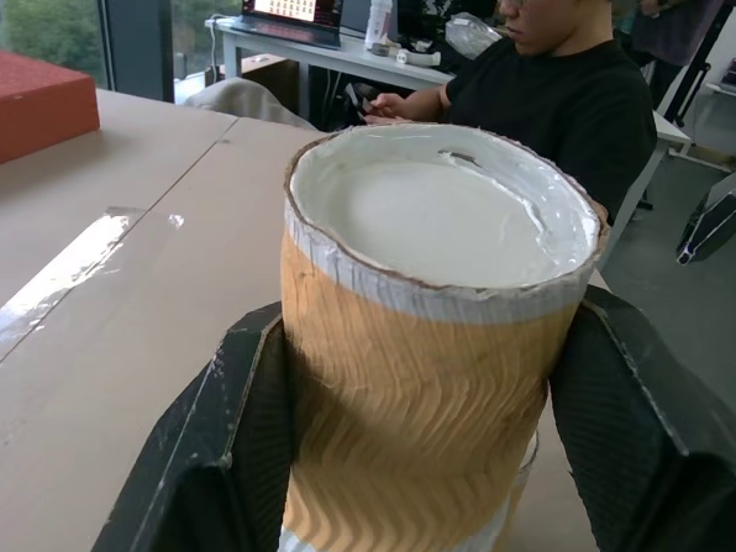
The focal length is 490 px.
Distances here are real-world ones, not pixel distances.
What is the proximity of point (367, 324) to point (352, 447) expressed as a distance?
2.3 centimetres

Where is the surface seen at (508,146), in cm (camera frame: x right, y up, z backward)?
(2.8, 2.6, -9.7)

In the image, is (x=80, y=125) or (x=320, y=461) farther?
(x=80, y=125)

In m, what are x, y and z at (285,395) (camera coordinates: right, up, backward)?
(-0.014, -0.021, -0.084)

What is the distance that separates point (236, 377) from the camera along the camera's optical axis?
0.069m

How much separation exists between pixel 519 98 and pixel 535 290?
0.941m

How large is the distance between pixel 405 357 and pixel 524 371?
0.066 ft

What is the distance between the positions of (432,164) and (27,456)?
21.2 centimetres

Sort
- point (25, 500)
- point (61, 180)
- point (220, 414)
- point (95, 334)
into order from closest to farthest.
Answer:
1. point (220, 414)
2. point (25, 500)
3. point (95, 334)
4. point (61, 180)

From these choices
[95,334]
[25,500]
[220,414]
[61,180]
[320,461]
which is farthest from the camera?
[61,180]

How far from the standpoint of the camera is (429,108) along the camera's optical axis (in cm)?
114.7

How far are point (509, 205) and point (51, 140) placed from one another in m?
0.482

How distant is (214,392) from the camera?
0.218 ft

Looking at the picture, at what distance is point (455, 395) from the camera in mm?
71

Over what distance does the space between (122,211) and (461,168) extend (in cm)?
34.4

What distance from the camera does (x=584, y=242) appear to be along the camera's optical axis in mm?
76

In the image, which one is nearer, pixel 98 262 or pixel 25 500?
pixel 25 500

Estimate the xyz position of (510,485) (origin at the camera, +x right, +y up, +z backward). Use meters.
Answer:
(0.029, -0.042, -0.097)

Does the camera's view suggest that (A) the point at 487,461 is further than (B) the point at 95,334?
No

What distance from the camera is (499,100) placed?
3.090ft

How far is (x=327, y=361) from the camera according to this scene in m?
0.074

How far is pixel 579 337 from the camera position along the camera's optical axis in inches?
3.19

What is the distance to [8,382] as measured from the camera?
231mm
